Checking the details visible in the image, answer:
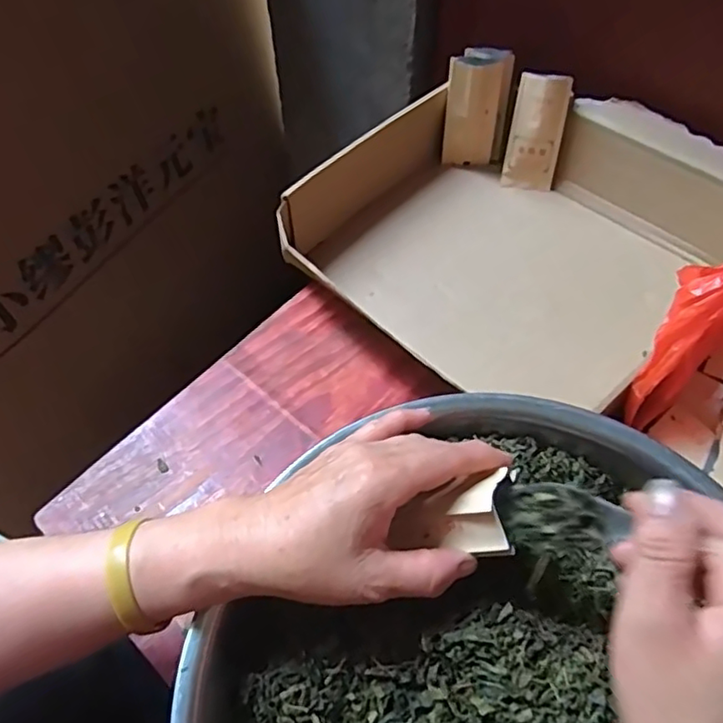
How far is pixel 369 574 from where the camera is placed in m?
0.293

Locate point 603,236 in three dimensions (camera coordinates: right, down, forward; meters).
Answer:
(0.242, -0.125, 0.606)

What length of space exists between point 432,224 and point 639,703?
484mm

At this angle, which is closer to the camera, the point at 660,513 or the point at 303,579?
the point at 660,513

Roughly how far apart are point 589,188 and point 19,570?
0.586m

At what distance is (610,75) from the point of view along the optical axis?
682 millimetres

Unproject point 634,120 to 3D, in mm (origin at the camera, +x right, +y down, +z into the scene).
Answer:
(261, -230, 579)

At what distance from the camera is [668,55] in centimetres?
66.1

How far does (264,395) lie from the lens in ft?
1.690

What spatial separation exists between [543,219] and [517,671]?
452mm

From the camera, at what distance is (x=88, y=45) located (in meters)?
0.666

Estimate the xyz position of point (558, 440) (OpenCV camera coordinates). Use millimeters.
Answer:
(129, 52, 396)

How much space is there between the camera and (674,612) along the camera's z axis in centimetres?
23.1

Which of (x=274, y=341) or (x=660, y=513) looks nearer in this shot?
(x=660, y=513)

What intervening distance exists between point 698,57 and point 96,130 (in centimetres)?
68.6

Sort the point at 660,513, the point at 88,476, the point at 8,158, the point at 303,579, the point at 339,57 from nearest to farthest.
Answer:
1. the point at 660,513
2. the point at 303,579
3. the point at 88,476
4. the point at 8,158
5. the point at 339,57

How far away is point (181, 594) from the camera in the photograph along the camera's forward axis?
0.991ft

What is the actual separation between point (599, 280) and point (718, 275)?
211 mm

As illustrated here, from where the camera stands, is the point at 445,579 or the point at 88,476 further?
the point at 88,476

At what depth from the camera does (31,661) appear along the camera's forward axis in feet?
1.049

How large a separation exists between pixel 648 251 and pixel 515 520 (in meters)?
0.389

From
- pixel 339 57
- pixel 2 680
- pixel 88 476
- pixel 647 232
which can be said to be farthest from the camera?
pixel 339 57

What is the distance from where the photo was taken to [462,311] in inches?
22.90
